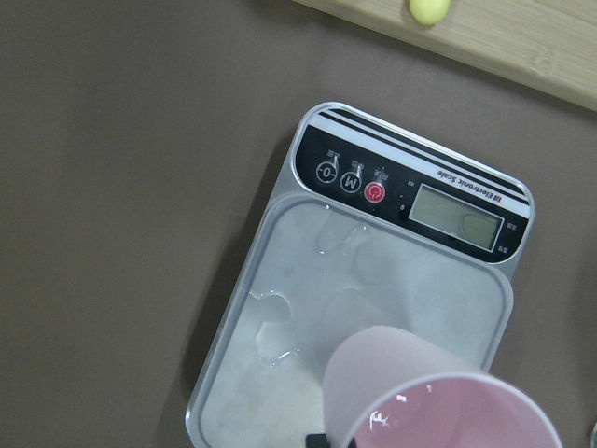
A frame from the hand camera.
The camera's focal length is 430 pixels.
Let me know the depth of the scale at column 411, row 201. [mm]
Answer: Looks like 243 mm.
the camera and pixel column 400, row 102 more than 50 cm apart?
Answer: no
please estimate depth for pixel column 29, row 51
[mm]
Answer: Its depth is about 239 mm.
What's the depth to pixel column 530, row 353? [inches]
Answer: Approximately 11.0 in.
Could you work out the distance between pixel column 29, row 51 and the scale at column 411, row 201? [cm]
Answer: Approximately 22.8 cm.
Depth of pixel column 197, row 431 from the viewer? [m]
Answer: Pixel column 197, row 431 sits about 0.219 m away.
